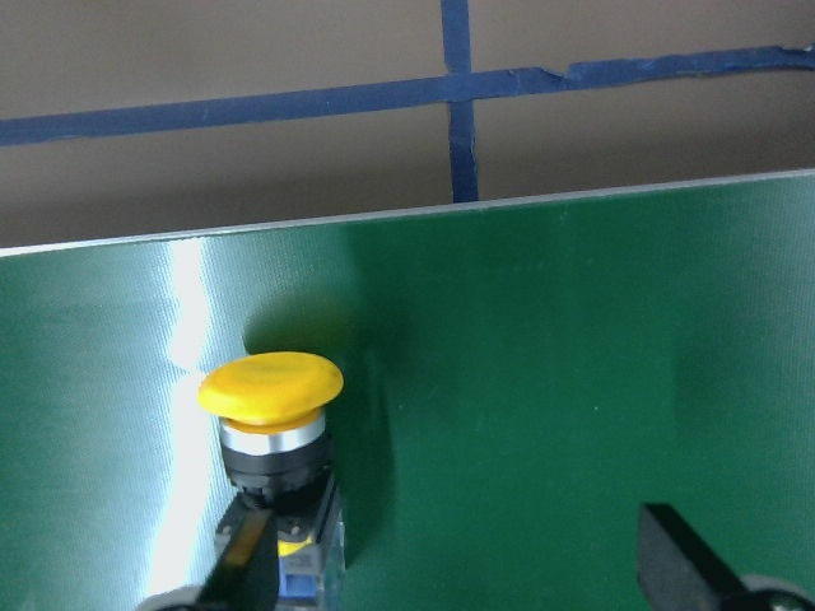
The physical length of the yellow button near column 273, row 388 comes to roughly 3.8cm.
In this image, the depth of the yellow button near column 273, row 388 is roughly 15.9cm.
